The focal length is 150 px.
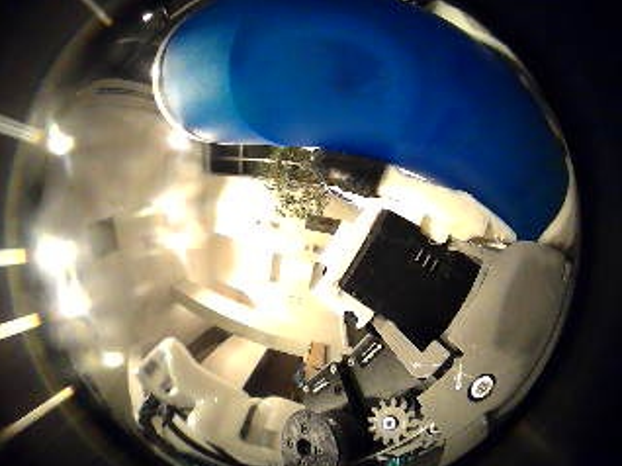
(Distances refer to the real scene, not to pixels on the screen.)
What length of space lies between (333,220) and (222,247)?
9.979 feet

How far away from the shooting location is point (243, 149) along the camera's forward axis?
3141 mm

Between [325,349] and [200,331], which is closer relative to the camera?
[325,349]

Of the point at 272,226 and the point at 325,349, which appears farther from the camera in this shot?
the point at 272,226

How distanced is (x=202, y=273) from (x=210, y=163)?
10.295ft

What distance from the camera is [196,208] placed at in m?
3.273

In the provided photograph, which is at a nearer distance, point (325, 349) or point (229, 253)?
point (325, 349)

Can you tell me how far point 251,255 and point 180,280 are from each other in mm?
2164

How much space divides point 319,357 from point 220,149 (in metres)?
5.176

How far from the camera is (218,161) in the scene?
3257 millimetres

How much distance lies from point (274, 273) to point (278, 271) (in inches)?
5.20

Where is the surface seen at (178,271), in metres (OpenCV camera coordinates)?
(-3.397, 1.012, 2.962)

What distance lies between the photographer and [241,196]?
10.795ft

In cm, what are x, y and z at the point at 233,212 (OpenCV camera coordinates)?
(-188.5, -49.6, 336.5)

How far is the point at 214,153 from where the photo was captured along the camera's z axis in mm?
3231

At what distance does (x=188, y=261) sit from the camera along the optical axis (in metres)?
3.255

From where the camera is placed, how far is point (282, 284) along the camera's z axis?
393.7 cm

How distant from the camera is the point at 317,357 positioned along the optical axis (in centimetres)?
217.2

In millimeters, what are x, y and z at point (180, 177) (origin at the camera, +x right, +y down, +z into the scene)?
(-3024, -1282, 2601)

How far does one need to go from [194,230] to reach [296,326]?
3503 millimetres

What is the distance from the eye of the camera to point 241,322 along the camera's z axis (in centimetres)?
265.9
